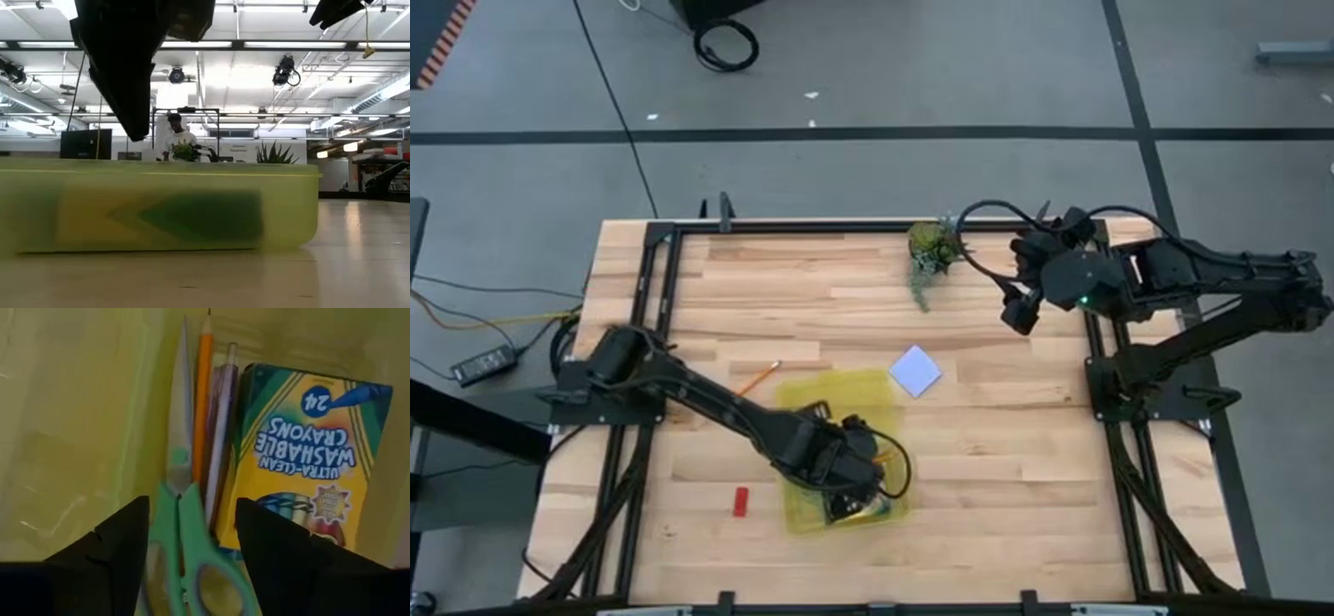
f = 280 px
Input: How do I get my jaws over to the crayon box at (306, 454)? Need all three directions. [centimeters] Answer in JSON. Use signs: + is right and up and forward.
Output: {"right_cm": 6.0, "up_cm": 1.2, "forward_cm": 4.0}
Input: If the jaws kept going straight ahead, would they pass within 5 cm of the orange pencil at (202, 402)? Answer in JSON.
Output: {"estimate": true}
Input: how much further forward from the fingertips to the green-handled scissors at (183, 540)
[centimeters] Answer in JSON.
Output: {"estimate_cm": 3.9}
Input: Gripper needs to face the green-handled scissors at (183, 540). What's the shift across and up/down? [centimeters] Answer in JSON. Count right and up as positive.
Output: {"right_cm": -0.4, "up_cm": -4.0}
Input: how far is the orange pencil at (202, 402) in front of gripper along the direction its pointing
[centimeters] Answer in JSON.
Output: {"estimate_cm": 6.5}
